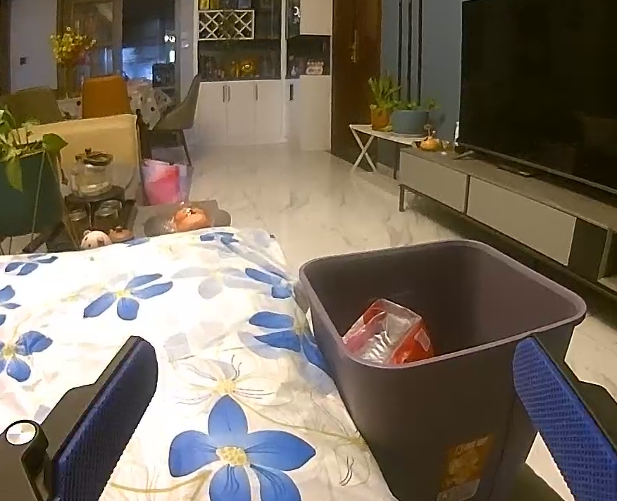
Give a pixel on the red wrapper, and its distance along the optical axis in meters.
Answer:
[387, 334], 0.403 meters

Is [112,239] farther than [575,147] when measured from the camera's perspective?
No

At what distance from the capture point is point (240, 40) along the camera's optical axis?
15.552 feet

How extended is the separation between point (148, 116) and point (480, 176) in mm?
2717

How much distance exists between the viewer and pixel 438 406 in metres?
0.315

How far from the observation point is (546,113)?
165.7cm

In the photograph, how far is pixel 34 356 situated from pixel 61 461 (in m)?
0.389

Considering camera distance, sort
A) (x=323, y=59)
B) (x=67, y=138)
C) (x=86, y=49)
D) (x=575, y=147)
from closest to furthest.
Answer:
(x=575, y=147), (x=67, y=138), (x=86, y=49), (x=323, y=59)

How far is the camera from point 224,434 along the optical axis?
28.4 cm

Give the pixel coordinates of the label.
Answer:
(467, 459)

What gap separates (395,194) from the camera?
115.64 inches

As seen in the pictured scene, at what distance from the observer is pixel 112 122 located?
2130 millimetres

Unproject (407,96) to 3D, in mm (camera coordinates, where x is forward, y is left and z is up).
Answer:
(3103, -745, 1162)

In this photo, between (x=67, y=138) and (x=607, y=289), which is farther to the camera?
(x=67, y=138)

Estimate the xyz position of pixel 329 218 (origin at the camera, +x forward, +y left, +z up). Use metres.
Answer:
(2.540, -0.125, 0.185)

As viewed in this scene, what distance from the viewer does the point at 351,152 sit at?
163.79 inches

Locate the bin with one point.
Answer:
[449,382]

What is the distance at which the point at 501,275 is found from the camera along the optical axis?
1.522 ft

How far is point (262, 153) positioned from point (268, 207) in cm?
193.7

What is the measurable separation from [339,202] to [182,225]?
6.272 feet
